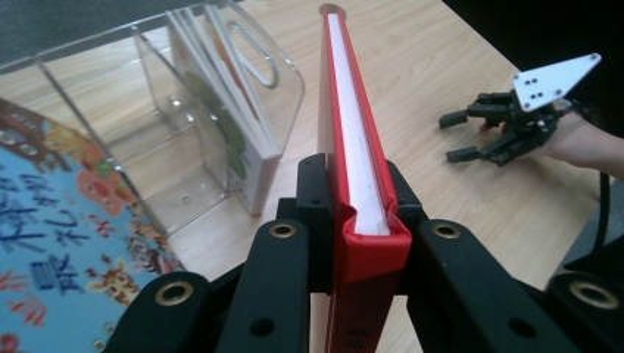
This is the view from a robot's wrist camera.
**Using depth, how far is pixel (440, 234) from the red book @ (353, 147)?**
1.3 in

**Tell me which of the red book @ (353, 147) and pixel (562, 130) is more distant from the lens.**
pixel (562, 130)

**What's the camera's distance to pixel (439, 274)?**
2.5 in

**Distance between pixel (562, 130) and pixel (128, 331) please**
19.8 in

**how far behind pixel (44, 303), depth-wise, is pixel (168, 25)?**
5.3 in

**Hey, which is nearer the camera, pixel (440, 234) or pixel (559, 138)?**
pixel (440, 234)

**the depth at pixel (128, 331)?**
2.0 in

